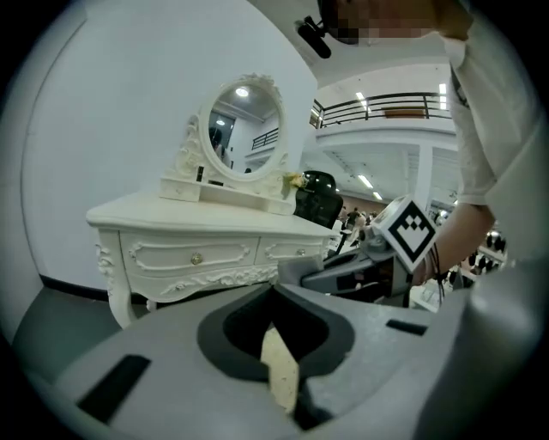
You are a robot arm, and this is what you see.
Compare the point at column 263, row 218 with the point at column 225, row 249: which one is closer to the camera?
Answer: the point at column 225, row 249
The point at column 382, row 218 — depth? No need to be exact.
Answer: 5 inches
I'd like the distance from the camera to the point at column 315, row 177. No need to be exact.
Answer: 38 inches
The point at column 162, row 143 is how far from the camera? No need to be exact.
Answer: 17 inches
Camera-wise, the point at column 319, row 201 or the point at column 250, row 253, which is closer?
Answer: the point at column 250, row 253
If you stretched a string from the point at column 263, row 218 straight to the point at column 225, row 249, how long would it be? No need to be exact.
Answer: 9 inches
